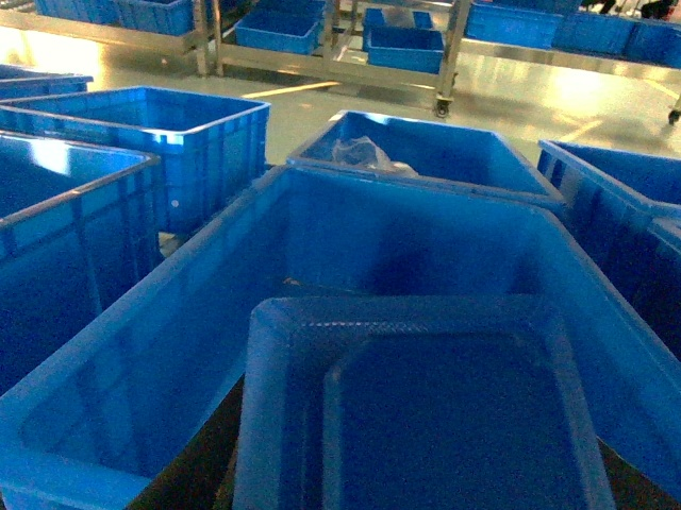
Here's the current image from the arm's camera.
blue bin position in the image - (x=319, y=240)
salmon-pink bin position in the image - not in view
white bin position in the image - not visible
